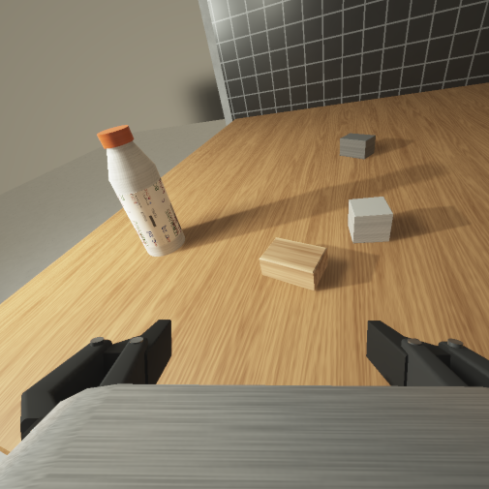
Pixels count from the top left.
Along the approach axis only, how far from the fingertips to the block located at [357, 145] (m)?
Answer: 0.31
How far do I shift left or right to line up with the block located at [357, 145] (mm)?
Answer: right: 166
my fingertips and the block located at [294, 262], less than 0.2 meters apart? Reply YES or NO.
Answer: YES.
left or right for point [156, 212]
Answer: left
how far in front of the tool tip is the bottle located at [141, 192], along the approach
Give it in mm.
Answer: 144
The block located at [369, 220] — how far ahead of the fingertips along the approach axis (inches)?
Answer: 5
